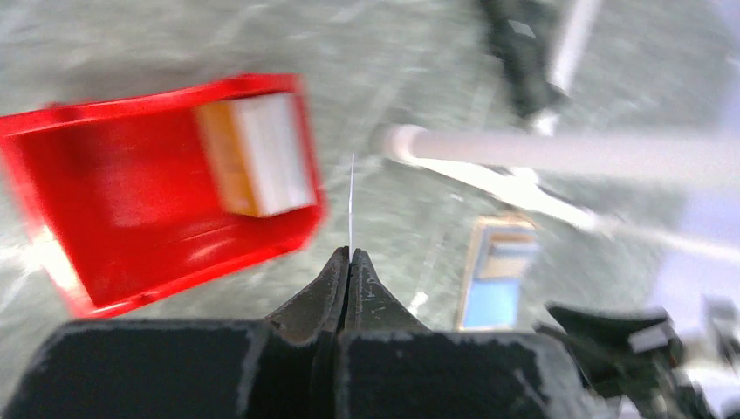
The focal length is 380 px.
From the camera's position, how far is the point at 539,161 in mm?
221

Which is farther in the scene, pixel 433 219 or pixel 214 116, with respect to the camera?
pixel 433 219

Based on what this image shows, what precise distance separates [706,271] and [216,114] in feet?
2.994

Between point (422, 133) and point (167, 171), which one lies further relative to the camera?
point (422, 133)

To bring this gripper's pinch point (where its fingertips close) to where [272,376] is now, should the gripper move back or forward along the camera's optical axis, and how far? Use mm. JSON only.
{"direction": "back", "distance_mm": 110}

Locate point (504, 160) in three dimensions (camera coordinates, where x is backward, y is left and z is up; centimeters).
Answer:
(-24.5, -8.9, 3.4)

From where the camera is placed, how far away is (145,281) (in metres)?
0.244

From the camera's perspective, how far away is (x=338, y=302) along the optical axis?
0.091 metres

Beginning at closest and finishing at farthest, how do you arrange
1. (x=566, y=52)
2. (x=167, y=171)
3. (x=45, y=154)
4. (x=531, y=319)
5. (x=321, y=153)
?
(x=45, y=154)
(x=167, y=171)
(x=321, y=153)
(x=566, y=52)
(x=531, y=319)

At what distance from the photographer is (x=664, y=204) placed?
709 millimetres

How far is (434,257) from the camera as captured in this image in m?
0.444

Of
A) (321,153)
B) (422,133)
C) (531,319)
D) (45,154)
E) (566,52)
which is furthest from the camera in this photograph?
(531,319)

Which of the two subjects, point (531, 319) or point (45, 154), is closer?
point (45, 154)

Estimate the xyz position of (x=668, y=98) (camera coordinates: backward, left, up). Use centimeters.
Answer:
(-62.6, -50.3, 19.1)

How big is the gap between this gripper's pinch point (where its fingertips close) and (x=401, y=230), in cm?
26.5

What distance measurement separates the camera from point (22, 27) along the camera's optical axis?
0.230 metres

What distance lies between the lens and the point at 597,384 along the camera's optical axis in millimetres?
406

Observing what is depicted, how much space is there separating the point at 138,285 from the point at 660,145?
11.77 inches

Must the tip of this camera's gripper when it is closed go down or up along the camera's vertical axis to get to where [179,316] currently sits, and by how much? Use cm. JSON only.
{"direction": "down", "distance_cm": 7.1}

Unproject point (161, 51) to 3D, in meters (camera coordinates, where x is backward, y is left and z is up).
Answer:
(-0.267, 0.148, 0.115)

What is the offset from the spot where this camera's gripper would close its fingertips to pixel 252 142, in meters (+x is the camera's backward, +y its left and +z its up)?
(-0.115, 0.076, 0.066)

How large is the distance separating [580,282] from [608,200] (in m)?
0.142

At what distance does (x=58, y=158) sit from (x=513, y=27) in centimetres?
40.2

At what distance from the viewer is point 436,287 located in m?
0.457

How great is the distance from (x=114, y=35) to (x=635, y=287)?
882mm

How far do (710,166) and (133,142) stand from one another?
33.3cm

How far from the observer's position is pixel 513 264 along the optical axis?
516 millimetres
